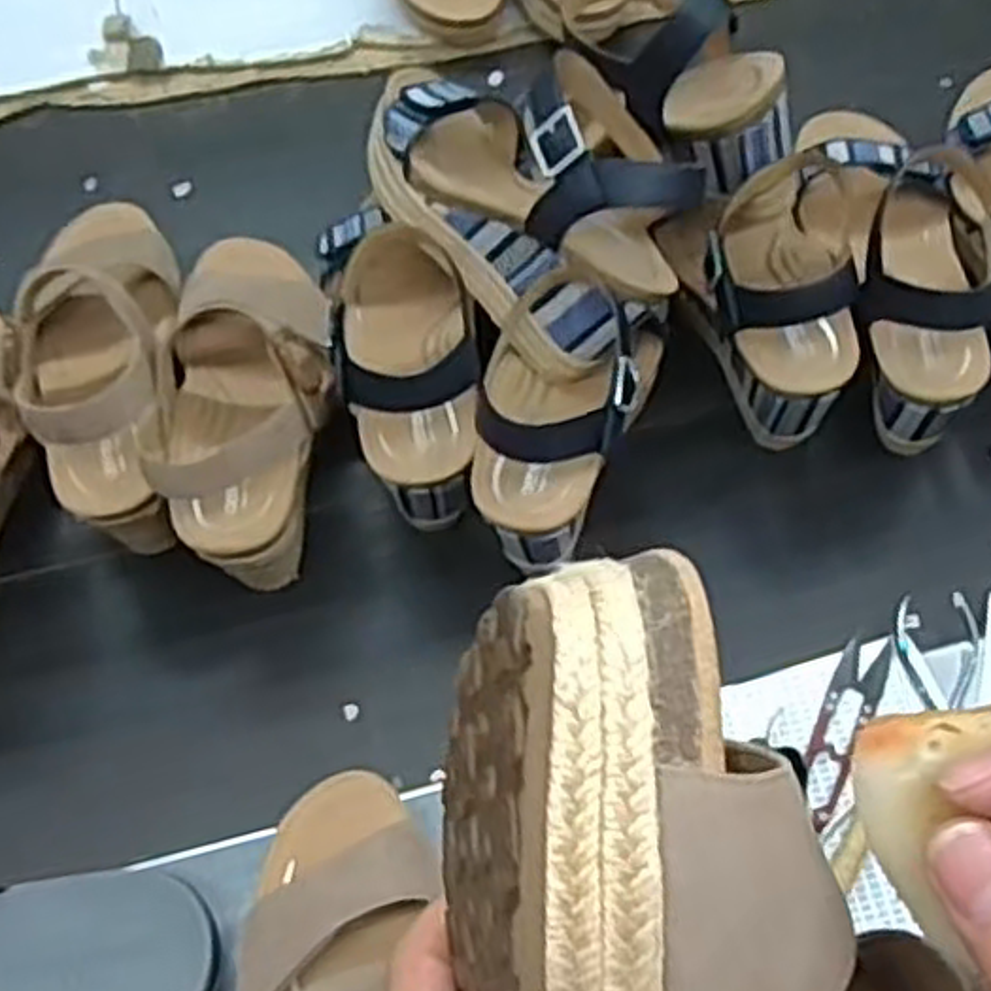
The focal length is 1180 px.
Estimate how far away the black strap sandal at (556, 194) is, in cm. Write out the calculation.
Endpoints: (372, 194), (703, 194)
True span ≈ 18.0 cm
Span in the image = 703 - 372 = 331 px
Depth = focal length × true span / span in the image = 1180 × 18.0 / 331 = 64.2 cm
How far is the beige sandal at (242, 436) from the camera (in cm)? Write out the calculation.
Endpoints: (273, 243), (215, 568)
True span ≈ 18.7 cm
Span in the image = √((273 - 215)² + (568 - 243)²) = 330 px
Depth = focal length × true span / span in the image = 1180 × 18.7 / 330 = 66.9 cm
